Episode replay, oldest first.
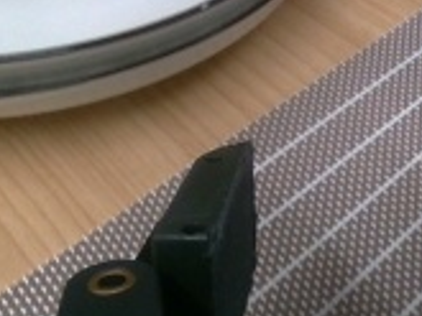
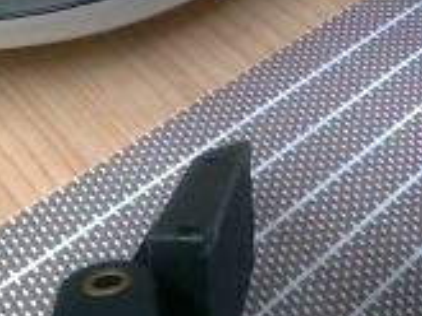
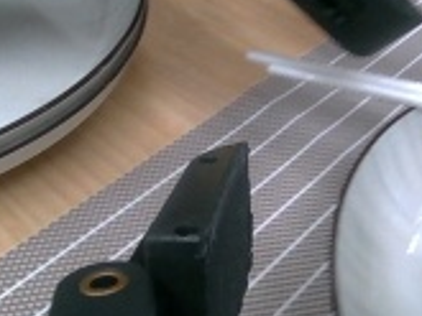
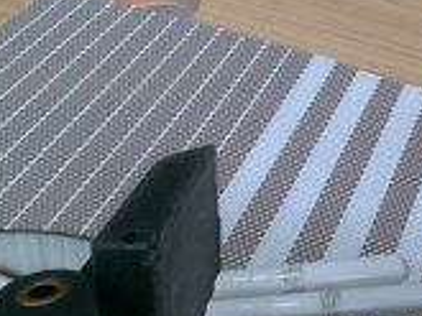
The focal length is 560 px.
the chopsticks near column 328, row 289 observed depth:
13.9 centimetres
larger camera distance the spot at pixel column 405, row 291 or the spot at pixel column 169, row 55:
the spot at pixel column 169, row 55
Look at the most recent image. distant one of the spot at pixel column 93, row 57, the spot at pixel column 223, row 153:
the spot at pixel column 93, row 57
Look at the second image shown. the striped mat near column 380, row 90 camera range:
13.8 centimetres
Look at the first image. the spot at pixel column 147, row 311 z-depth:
6.3 centimetres
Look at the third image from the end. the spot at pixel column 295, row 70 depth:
14.3 centimetres
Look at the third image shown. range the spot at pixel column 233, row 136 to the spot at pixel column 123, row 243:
6.0 centimetres
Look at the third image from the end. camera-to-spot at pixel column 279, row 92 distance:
13.9 centimetres
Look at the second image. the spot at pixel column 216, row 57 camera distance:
14.8 centimetres
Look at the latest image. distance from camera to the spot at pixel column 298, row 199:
20.6 centimetres
